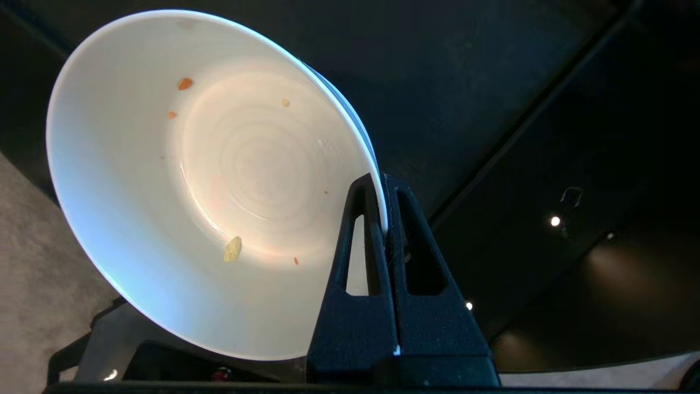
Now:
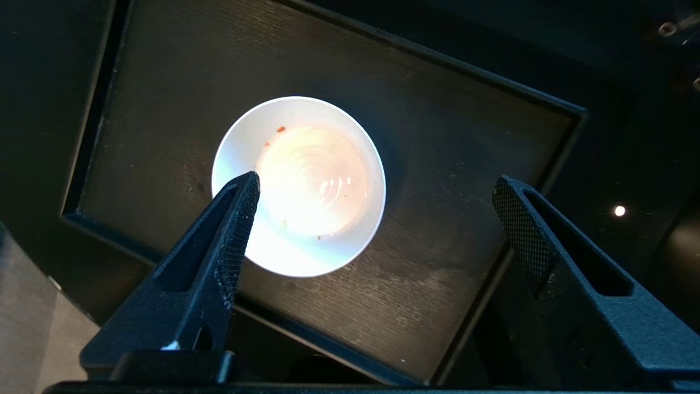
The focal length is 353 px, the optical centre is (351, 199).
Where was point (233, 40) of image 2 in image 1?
out of view
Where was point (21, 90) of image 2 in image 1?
out of view
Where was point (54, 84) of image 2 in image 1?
out of view
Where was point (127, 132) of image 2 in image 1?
out of view
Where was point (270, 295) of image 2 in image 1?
hidden
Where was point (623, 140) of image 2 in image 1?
[661, 61]
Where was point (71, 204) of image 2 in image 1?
out of view
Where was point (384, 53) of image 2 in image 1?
out of view
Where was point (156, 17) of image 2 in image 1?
out of view
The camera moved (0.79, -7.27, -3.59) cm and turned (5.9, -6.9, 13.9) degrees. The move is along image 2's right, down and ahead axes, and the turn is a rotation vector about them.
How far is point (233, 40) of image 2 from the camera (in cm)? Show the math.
Match in image 1: out of view, so can't triangulate
Depth by eye ≈ 28.3 cm
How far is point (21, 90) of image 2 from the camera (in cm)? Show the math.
Match in image 1: out of view, so can't triangulate
Depth by eye ≈ 33.1 cm
